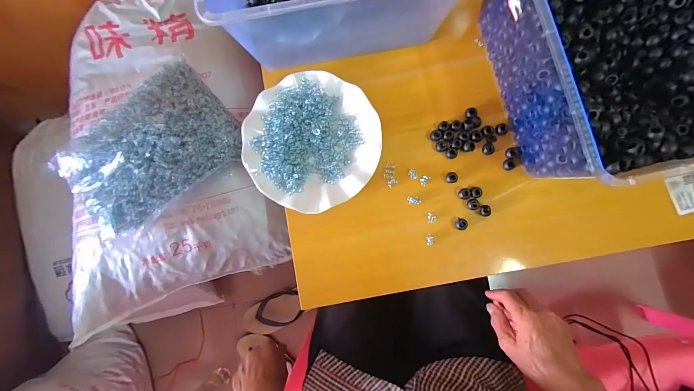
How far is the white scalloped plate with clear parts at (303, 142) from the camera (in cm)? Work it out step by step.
Opposite edges: (311, 70), (311, 214)
Real size ~ 19.5 cm
Size in the image = 214 - 70 = 144 px
Focal length ~ 300 px
Distance = focal length * real size / size in the image = 300 * 19.5 / 144 = 40.6 cm
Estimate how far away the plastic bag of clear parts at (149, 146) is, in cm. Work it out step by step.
Opposite edges: (83, 202), (221, 101)
Real size ~ 27.0 cm
Size in the image = sqrt((221 - 83)**2 + (202 - 101)**2) = 171 px
Distance = focal length * real size / size in the image = 300 * 27.0 / 171 = 47.4 cm
